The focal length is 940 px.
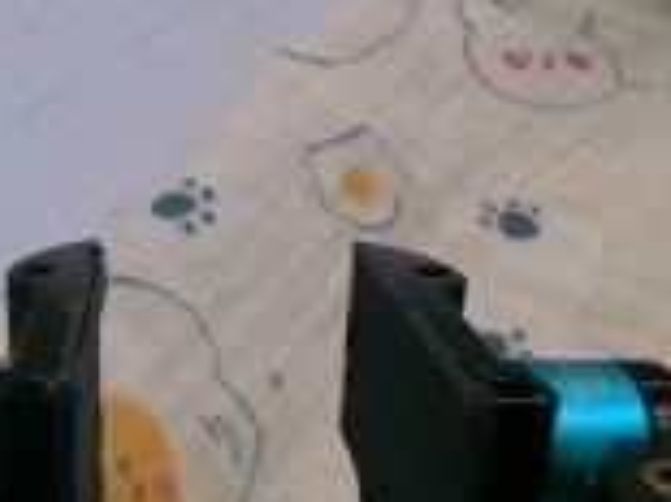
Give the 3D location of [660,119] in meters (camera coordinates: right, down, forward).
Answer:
(0.094, -0.039, 0.309)

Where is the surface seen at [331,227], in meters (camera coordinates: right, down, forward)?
(-0.002, -0.006, 0.243)

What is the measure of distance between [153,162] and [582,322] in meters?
0.12

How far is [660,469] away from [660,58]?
0.28 meters

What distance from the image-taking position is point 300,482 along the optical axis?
20.1 centimetres

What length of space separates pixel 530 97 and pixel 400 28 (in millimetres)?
44

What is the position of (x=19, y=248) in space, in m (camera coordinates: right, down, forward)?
(-0.081, -0.001, 0.233)

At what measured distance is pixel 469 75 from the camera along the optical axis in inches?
11.72

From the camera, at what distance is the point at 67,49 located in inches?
11.53

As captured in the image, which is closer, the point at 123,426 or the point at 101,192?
the point at 123,426

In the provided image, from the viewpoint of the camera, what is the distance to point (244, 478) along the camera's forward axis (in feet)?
0.64

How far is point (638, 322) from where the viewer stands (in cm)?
24.8

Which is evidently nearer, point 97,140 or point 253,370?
point 253,370

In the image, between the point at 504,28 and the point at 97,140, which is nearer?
the point at 97,140

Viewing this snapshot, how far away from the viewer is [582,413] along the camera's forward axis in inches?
3.34

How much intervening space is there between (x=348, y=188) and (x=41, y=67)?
4.27 inches

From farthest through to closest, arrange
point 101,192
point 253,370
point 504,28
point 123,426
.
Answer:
point 504,28 > point 101,192 > point 253,370 > point 123,426

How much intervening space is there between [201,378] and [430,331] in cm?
12.1

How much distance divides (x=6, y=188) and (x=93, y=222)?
2.7 cm

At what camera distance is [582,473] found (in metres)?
0.08

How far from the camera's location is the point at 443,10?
0.31 m

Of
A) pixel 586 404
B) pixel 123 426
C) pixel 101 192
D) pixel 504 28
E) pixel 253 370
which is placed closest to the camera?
pixel 586 404

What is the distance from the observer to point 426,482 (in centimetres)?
8.7
